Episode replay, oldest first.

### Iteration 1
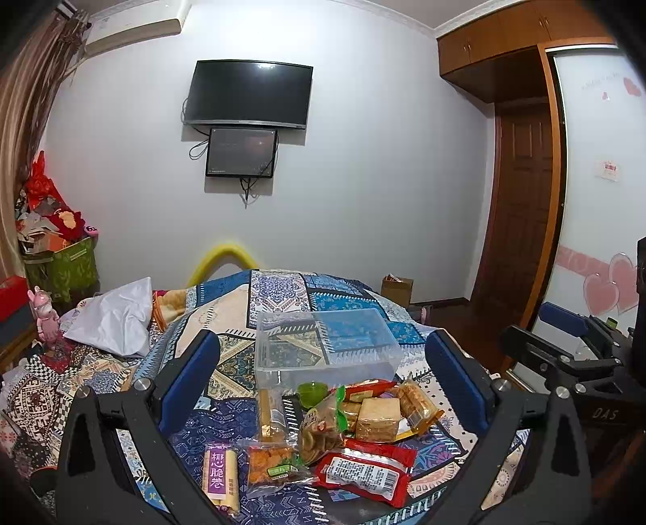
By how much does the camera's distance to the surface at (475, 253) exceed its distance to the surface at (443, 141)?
414 mm.

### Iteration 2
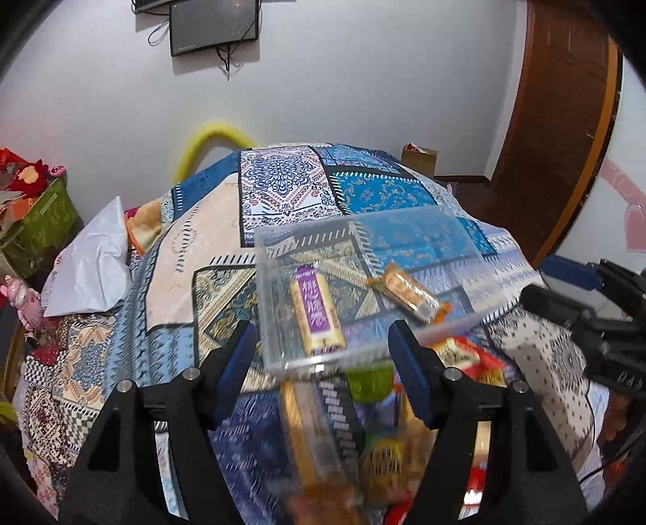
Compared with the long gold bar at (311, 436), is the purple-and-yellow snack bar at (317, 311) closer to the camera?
No.
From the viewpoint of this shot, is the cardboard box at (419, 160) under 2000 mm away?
Yes.

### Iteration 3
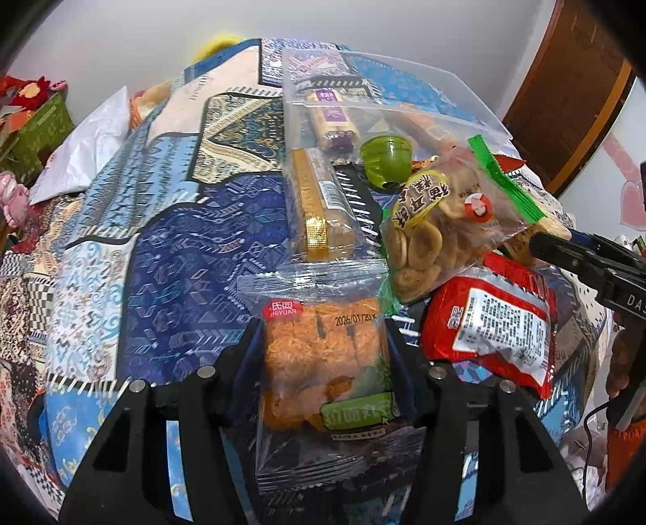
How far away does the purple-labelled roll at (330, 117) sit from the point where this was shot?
180 mm.
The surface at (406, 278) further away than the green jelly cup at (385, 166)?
No.
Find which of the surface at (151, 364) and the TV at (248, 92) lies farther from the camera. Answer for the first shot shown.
The TV at (248, 92).
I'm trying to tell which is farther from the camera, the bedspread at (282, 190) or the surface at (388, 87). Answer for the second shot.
The surface at (388, 87).
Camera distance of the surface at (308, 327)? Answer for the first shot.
567 mm.
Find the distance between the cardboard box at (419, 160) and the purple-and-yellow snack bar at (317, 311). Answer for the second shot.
1219 mm.
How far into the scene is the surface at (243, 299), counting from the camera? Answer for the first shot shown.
642 mm.
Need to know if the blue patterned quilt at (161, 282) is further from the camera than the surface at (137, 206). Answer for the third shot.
No.
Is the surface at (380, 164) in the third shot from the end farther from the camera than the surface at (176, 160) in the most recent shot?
Yes.
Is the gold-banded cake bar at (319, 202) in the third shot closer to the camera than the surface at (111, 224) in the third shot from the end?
Yes.
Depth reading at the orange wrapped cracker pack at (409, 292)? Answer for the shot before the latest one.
281 mm.
